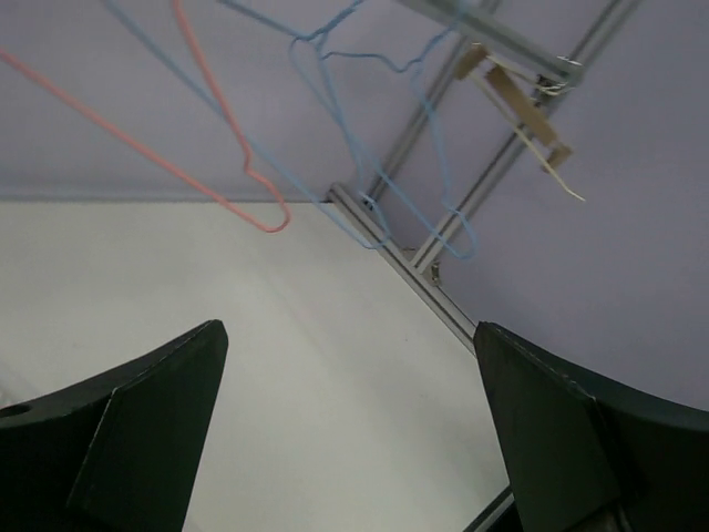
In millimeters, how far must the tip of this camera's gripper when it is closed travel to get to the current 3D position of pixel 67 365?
492

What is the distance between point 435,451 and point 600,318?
0.415 m

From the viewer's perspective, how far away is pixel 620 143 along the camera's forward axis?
73.5 centimetres

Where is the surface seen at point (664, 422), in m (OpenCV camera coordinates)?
(0.044, 0.022, 0.060)

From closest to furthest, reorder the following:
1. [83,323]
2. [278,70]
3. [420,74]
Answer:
[83,323], [278,70], [420,74]

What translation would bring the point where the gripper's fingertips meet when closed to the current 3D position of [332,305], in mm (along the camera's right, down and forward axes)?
(-41, 45, 645)

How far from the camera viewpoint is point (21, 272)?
55.3 centimetres

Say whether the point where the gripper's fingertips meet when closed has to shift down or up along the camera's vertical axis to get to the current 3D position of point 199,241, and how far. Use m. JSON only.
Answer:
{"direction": "up", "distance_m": 0.070}

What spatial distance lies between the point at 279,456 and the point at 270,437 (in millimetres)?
27

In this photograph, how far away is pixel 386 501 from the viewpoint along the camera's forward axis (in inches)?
22.18

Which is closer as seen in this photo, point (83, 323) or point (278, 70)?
point (83, 323)

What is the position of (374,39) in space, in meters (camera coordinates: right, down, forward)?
(0.036, -0.443, 0.824)

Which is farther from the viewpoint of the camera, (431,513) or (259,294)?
(259,294)

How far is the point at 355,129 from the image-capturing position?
0.980m

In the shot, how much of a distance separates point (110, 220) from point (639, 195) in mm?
883

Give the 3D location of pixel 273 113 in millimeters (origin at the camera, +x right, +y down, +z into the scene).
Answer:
(-158, -298, 820)

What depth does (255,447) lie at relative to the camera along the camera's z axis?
1.753ft

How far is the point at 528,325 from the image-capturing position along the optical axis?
0.908m

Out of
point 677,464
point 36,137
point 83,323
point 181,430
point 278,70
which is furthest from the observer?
point 278,70

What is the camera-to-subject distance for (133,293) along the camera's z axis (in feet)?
2.000

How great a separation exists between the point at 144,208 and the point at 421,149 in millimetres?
643

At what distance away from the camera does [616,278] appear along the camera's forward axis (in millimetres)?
780

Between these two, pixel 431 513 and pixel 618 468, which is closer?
pixel 618 468

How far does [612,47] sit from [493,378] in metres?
0.812

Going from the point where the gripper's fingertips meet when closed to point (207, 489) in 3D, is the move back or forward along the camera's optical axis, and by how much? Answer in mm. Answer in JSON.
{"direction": "forward", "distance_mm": 324}

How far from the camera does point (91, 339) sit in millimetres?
533

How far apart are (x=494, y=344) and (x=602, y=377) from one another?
0.130 feet
